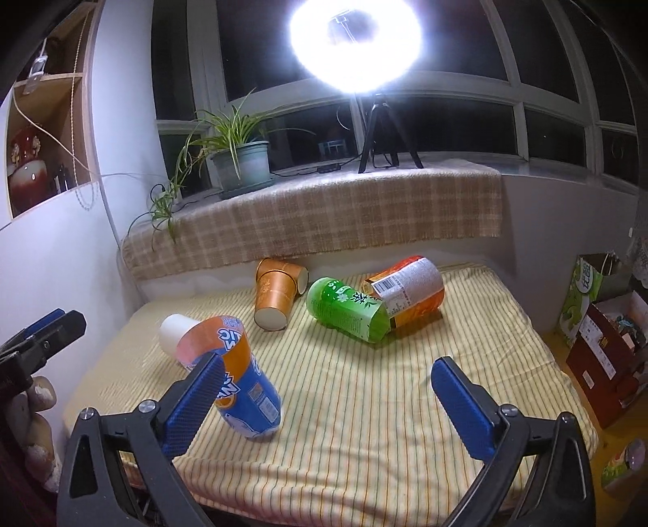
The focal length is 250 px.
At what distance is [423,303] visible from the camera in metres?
0.309

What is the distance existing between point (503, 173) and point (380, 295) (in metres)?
0.366

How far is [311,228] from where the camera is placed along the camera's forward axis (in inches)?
18.15

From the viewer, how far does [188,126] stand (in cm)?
82.0

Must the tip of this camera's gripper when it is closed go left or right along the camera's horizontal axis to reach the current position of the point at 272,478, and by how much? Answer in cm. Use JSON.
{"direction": "left", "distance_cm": 5.2}

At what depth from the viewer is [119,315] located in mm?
521

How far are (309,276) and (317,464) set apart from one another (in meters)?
0.376

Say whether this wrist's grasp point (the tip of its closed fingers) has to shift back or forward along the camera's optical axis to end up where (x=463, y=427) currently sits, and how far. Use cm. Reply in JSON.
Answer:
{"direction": "back", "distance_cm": 5.9}

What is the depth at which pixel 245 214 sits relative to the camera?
46.0cm

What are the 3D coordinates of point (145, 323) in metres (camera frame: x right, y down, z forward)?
(-0.433, 0.102, 0.477)

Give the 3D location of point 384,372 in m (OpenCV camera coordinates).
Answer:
(0.070, 0.110, 0.279)

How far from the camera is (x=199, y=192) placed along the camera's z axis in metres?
1.052

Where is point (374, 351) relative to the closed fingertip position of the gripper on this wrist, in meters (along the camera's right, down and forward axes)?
(0.063, 0.056, 0.186)

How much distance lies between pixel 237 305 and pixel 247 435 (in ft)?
1.010

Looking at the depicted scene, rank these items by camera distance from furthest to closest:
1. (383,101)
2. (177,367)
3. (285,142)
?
(285,142) → (383,101) → (177,367)

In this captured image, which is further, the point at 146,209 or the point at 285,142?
the point at 285,142

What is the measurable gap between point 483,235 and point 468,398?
444mm

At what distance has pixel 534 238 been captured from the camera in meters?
0.409

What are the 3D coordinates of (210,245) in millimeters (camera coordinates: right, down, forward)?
(-253, -78, 500)

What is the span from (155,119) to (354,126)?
2.848ft

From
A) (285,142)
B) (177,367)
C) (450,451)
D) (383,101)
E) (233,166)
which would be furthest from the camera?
(285,142)

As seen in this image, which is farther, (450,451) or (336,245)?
(336,245)

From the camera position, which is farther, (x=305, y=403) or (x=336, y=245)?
(x=336, y=245)

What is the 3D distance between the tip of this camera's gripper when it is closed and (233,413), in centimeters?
13.9

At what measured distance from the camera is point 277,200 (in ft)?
1.443

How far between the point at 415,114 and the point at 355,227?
921 mm

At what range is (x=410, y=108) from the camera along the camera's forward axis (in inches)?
36.23
